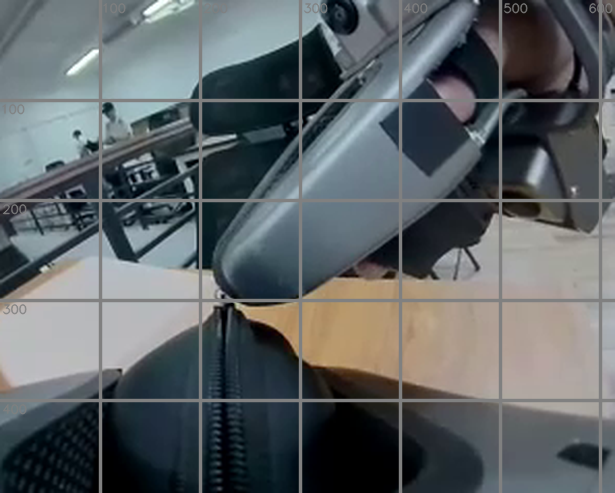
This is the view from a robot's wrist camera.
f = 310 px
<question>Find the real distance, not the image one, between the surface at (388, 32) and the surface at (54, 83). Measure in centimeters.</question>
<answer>The Euclidean distance from the surface at (388, 32) to the surface at (54, 83) measures 658.9 cm.</answer>
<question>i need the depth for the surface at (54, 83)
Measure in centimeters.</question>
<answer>The distance between the camera and the surface at (54, 83) comes out to 397.8 cm.</answer>
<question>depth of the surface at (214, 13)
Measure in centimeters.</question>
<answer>The range from the camera to the surface at (214, 13) is 381.4 cm.</answer>
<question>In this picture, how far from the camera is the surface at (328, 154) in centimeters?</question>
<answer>Looking through the camera, the surface at (328, 154) is about 7.5 cm away.</answer>
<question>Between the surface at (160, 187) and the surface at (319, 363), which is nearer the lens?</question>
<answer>Of the surface at (319, 363) and the surface at (160, 187), the camera is closer to the surface at (319, 363).</answer>
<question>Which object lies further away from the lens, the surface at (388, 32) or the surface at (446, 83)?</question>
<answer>When the surface at (388, 32) and the surface at (446, 83) are compared by camera distance, the farther is the surface at (388, 32).</answer>
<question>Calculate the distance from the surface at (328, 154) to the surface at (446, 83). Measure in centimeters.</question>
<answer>A string stretched from the surface at (328, 154) to the surface at (446, 83) would measure 4.1 cm.</answer>
